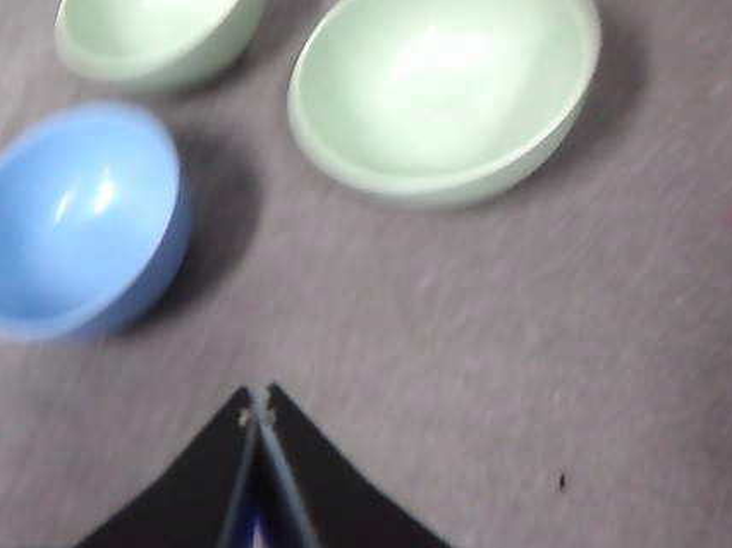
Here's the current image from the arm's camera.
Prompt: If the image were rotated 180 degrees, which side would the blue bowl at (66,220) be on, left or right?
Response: Right

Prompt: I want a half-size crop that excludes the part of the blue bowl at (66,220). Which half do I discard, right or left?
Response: Left

